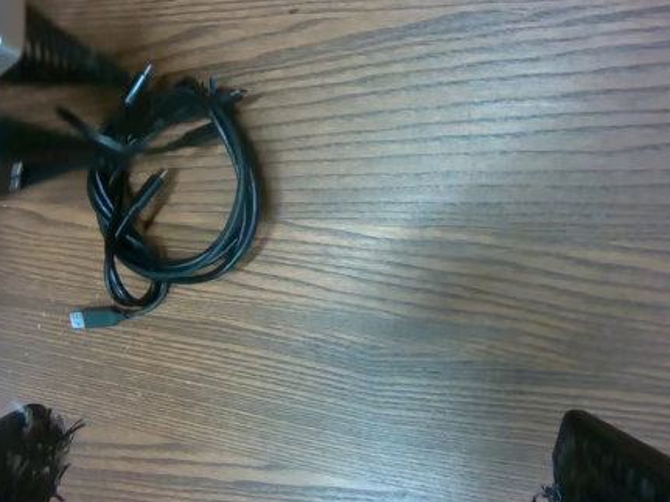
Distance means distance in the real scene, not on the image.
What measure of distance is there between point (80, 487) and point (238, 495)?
0.138 m

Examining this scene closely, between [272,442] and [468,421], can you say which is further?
[272,442]

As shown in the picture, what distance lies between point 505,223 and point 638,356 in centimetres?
9.8

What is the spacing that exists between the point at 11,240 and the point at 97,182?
0.111 m

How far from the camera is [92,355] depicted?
36.6 centimetres

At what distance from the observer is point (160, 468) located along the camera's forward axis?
0.361 meters

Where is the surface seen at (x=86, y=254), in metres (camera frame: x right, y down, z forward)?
(-0.181, 0.002, 0.357)

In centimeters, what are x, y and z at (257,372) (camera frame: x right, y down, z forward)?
(-5.2, 8.0, 33.2)

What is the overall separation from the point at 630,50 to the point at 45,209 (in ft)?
1.260

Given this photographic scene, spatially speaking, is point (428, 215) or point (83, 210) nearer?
point (428, 215)

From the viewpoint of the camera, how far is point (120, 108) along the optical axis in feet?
1.025

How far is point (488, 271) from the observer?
0.288 meters

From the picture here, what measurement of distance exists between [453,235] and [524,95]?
84 mm

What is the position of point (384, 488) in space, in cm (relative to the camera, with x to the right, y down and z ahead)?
(3.1, 15.0, 31.8)

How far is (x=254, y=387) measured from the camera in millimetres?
334

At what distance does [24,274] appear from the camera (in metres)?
0.374

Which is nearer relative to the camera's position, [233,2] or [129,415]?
[233,2]

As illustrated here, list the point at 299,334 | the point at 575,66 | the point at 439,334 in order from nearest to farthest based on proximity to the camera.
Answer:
the point at 575,66
the point at 439,334
the point at 299,334

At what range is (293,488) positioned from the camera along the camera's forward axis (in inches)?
13.19

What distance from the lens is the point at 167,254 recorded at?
13.40 inches

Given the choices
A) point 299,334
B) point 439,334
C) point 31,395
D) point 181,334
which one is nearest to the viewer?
point 439,334

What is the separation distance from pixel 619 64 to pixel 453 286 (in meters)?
0.142

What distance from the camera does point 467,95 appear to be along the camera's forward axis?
0.280 m
